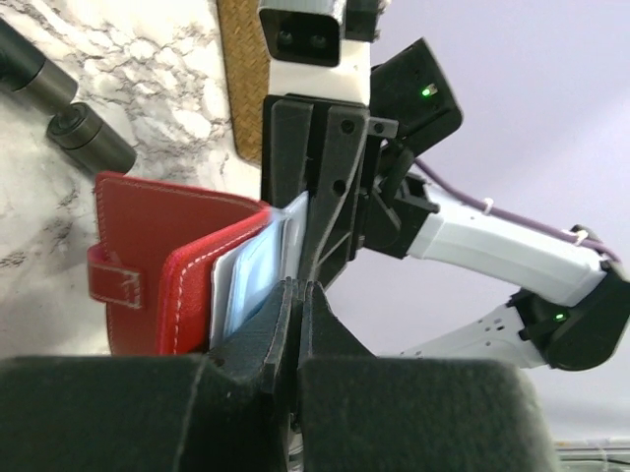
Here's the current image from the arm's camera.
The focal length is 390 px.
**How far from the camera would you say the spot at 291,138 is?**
209 millimetres

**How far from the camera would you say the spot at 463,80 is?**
773 millimetres

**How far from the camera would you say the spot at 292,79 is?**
220 millimetres

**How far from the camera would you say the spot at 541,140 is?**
743 millimetres

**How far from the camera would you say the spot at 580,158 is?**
727 millimetres

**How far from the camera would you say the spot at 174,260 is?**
93 millimetres

